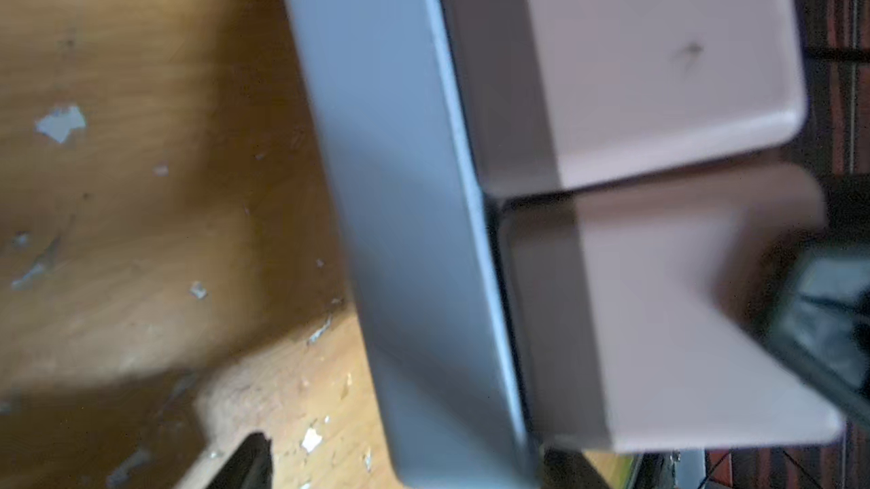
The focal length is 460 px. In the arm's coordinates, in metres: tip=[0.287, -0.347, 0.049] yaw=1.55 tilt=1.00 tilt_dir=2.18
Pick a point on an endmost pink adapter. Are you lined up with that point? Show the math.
Endmost pink adapter: at (646, 329)
Spot straight below the gripper: (397, 451)
Gap right in the image ≈ 0.003 m
Gap up in the image ≈ 0.029 m
Image right, in the arm's axes = (cos(yaw), sin(yaw)) = (cos(1.55), sin(1.55)) = (0.021, 1.000)
Image up, in the arm's axes = (-sin(yaw), cos(yaw)) = (-1.000, 0.021)
Move = gap right × image right + gap up × image up = 0.003 × (0.021, 1.000) + 0.029 × (-1.000, 0.021) = (-0.029, 0.004) m
Goal = tip + move = (0.287, -0.347) + (-0.029, 0.004) = (0.258, -0.343) m
Distance to move = √((-0.029)² + 0.004²) = 0.029 m
Lined up (within 0.02 m)? 0.029 ≥ 0.02, so no
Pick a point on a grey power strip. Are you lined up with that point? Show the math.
Grey power strip: at (364, 98)
Spot straight below the gripper: (397, 451)
Gap right in the image ≈ -0.022 m
Gap up in the image ≈ 0.064 m
Image right, in the arm's axes = (cos(yaw), sin(yaw)) = (cos(1.55), sin(1.55)) = (0.021, 1.000)
Image up, in the arm's axes = (-sin(yaw), cos(yaw)) = (-1.000, 0.021)
Move = gap right × image right + gap up × image up = -0.022 × (0.021, 1.000) + 0.064 × (-1.000, 0.021) = (-0.064, -0.021) m
Goal = tip + move = (0.287, -0.347) + (-0.064, -0.021) = (0.223, -0.368) m
Distance to move = √((-0.064)² + (-0.021)²) = 0.067 m
Lined up (within 0.02 m)? 0.067 ≥ 0.02, so no
